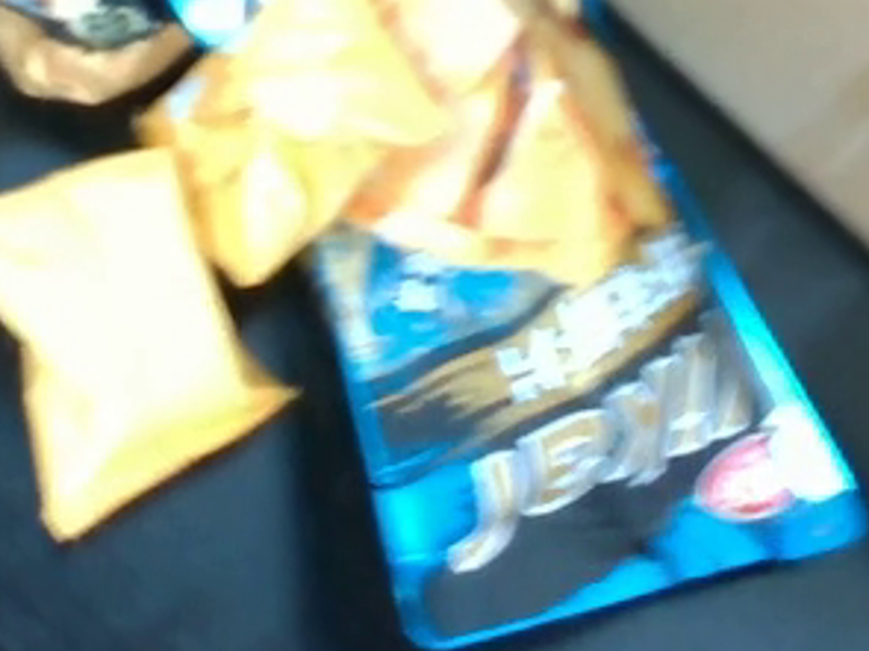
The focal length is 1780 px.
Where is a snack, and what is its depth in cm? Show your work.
Position in the image: (142, 381)
Endpoints: (50, 178), (175, 474)
Size in pixels = √((175 - 50)² + (474 - 178)²) = 321 px
Actual size ≈ 8.4 cm
Depth = focal length · actual size / size in pixels = 1780 · 8.4 / 321 = 46.6 cm
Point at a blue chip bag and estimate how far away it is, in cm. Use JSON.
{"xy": [581, 449], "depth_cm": 45.5}
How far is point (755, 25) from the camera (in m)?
0.548
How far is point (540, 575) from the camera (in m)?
0.444
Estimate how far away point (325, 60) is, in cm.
47.4
